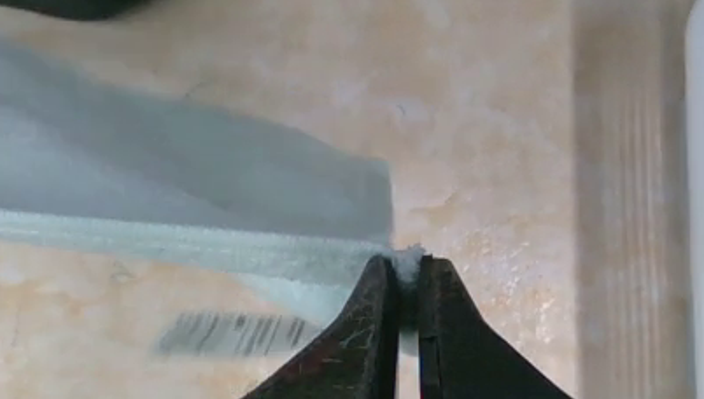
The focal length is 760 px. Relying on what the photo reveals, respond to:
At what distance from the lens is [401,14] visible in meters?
0.400

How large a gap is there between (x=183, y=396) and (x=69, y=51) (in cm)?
18.6

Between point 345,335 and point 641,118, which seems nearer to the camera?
point 345,335

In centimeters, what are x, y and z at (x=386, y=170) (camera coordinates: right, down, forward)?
(1.9, -1.5, 39.4)

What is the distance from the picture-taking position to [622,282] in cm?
38.5

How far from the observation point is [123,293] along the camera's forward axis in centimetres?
39.7

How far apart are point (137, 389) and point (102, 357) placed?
24mm

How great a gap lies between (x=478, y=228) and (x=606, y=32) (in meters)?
0.127

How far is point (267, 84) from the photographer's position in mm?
400

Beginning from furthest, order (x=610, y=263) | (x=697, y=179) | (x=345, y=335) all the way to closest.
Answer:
(x=610, y=263)
(x=697, y=179)
(x=345, y=335)

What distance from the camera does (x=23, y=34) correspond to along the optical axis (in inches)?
16.07

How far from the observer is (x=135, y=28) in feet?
1.329

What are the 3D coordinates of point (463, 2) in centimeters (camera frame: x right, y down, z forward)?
(6.0, -10.6, 39.8)

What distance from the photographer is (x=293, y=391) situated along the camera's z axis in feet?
0.273

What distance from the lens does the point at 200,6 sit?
15.92 inches

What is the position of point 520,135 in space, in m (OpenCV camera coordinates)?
(0.090, -0.034, 0.393)

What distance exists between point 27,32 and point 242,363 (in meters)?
0.204

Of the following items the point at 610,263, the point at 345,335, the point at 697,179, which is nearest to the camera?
the point at 345,335

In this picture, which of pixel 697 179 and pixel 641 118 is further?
pixel 641 118

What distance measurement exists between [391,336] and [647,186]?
325 mm

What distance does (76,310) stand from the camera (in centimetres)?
39.7

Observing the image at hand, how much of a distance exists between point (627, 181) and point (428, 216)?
0.108 metres

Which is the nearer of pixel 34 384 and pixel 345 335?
pixel 345 335
